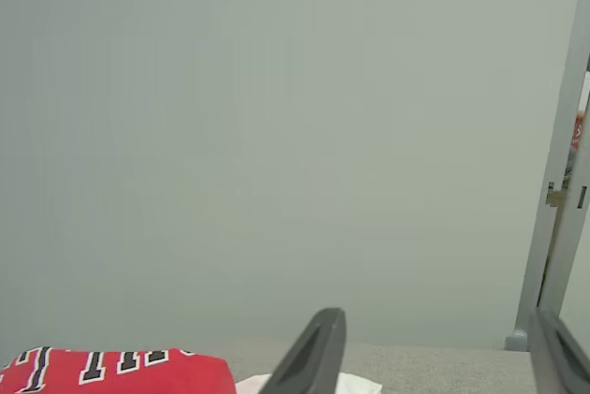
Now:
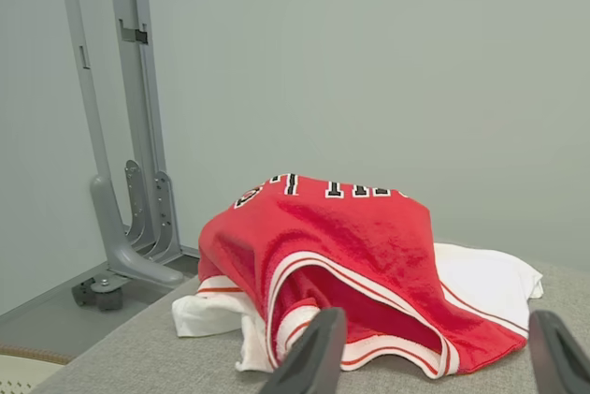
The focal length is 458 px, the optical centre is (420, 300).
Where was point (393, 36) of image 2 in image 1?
[199, 117]
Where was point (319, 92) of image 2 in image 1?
[126, 182]
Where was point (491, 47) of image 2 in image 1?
[307, 120]
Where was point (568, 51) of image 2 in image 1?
[387, 117]
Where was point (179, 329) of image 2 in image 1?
out of view
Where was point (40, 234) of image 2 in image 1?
out of view
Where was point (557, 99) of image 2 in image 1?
[386, 165]
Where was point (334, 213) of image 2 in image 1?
out of view
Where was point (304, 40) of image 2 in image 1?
[97, 129]
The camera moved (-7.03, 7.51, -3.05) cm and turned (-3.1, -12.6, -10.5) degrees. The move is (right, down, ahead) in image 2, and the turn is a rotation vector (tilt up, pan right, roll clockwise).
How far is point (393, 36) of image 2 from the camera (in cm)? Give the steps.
Same point in image 1: (199, 117)
Lens distortion: small
Without the rotation = (199, 117) rotated by (3.1, 12.6, 10.5) degrees = (345, 75)
Disparity in x = 345 − 393 = -48 px
Pixels from centre = 345 − 420 = -75 px
Depth = (focal length × move right − pixels from centre × move ahead) / disparity = (458 × (-7.03) − (-75) × (-3.05)) / (-48) = (-3219.74 − 228.75) / (-48) = -3448.49 / (-48) = 71.8 cm
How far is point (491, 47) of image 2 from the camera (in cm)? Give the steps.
Same point in image 1: (307, 120)
Lens distortion: small
Without the rotation = (307, 120) rotated by (3.1, 12.6, 10.5) degrees = (445, 86)
Disparity in x = 445 − 491 = -46 px
Pixels from centre = 445 − 420 = 25 px
Depth = (focal length × move right − pixels from centre × move ahead) / disparity = (458 × (-7.03) − 25 × (-3.05)) / (-46) = (-3219.74 − (-76.25)) / (-46) = -3143.49 / (-46) = 68.3 cm
